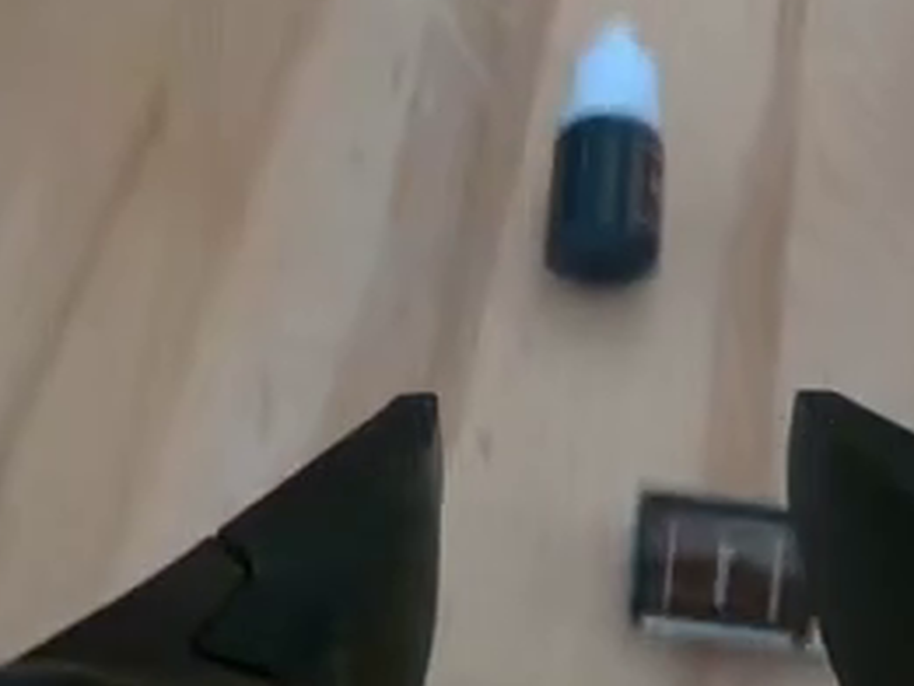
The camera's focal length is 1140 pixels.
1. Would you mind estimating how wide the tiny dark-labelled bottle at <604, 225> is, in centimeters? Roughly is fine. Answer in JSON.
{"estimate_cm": 2}
